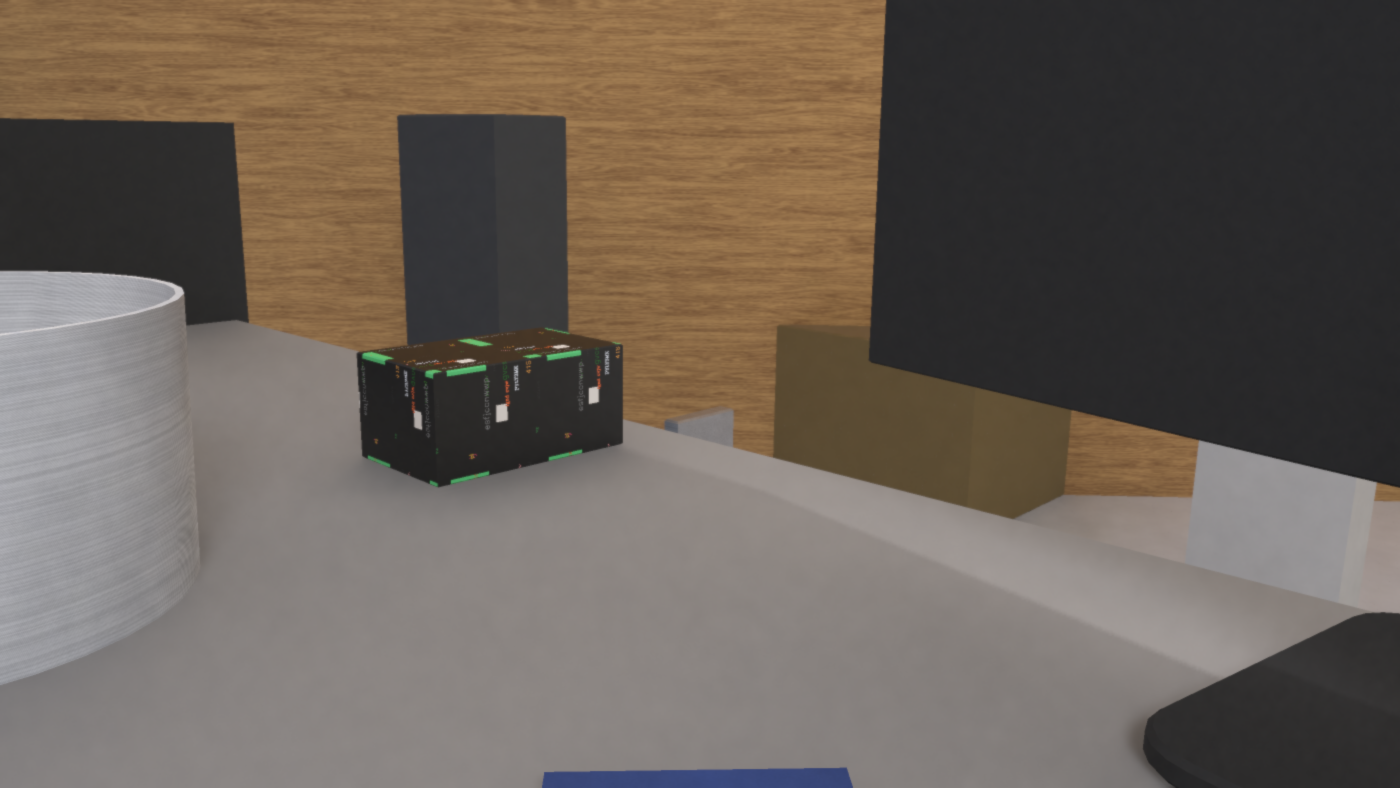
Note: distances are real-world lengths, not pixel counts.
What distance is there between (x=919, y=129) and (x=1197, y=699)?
0.810 ft

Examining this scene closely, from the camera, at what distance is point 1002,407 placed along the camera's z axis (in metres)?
2.730

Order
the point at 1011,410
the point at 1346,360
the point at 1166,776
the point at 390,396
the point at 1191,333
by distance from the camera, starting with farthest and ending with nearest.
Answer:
the point at 1011,410 > the point at 390,396 > the point at 1191,333 > the point at 1346,360 > the point at 1166,776

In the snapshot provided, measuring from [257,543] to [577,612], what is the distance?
0.539 feet

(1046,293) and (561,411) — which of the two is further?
(561,411)

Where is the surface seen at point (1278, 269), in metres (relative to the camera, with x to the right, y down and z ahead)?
(0.183, -0.039, 0.357)

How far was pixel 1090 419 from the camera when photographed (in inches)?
119.54

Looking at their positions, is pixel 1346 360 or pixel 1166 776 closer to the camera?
pixel 1166 776

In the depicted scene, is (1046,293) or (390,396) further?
(390,396)

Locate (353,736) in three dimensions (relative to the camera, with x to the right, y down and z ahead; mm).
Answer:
(-105, 104, 341)

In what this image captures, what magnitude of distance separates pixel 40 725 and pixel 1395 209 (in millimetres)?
433

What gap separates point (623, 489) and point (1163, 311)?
0.944 feet

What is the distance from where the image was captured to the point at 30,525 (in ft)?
1.207

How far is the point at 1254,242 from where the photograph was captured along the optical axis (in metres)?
0.363

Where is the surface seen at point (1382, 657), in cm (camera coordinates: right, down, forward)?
(23.0, 8.9, 38.1)

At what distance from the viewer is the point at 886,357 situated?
1.654 ft

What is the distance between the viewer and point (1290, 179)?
1.152 feet

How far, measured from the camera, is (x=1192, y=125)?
0.375 m

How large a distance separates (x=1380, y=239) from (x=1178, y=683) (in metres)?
0.157

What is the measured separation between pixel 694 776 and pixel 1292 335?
0.755 ft

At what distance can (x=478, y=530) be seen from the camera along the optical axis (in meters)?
0.520

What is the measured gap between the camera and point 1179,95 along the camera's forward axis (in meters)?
0.377

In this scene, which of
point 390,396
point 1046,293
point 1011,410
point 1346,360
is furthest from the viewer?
point 1011,410
